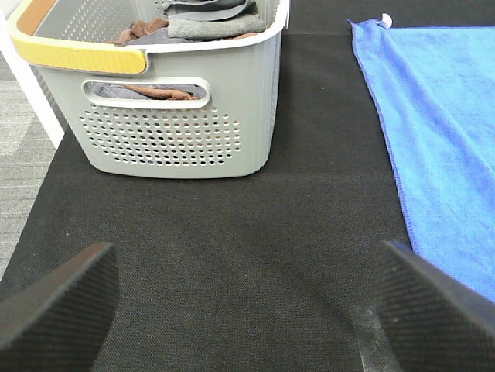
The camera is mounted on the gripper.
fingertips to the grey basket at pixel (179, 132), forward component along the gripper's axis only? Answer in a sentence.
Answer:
In the pointing direction, the distance still to close between the jaws and the grey basket at pixel (179, 132) is 29.1 centimeters.
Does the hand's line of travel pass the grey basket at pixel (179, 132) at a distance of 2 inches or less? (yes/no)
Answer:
no
